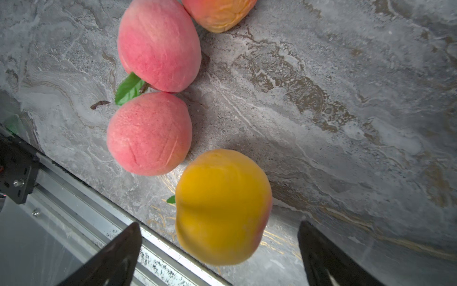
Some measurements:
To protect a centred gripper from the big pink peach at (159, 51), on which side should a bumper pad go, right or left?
left
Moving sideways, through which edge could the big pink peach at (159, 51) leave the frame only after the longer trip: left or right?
right
